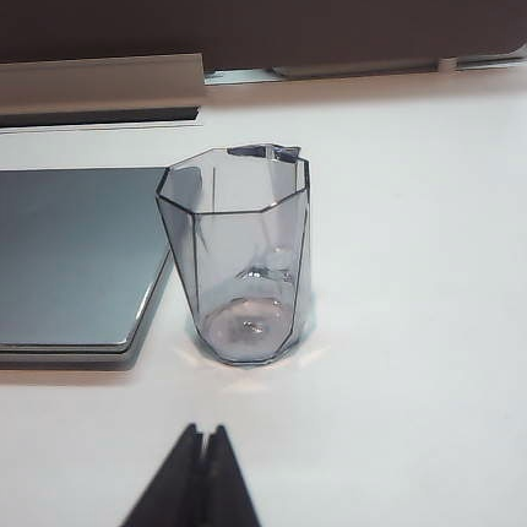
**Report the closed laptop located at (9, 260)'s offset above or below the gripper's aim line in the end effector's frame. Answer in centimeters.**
13.7 cm down

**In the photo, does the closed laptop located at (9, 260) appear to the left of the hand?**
Yes

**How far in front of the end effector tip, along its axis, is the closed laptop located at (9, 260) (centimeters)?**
Roughly 25.3 cm

